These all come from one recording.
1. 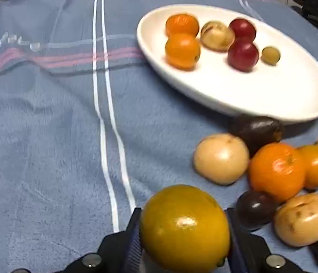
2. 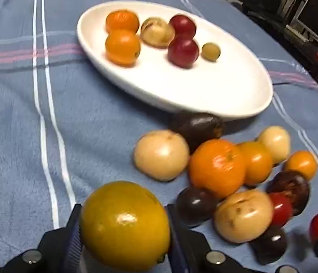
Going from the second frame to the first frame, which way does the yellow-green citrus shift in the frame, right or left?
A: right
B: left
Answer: A
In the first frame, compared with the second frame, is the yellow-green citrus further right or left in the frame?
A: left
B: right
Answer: B
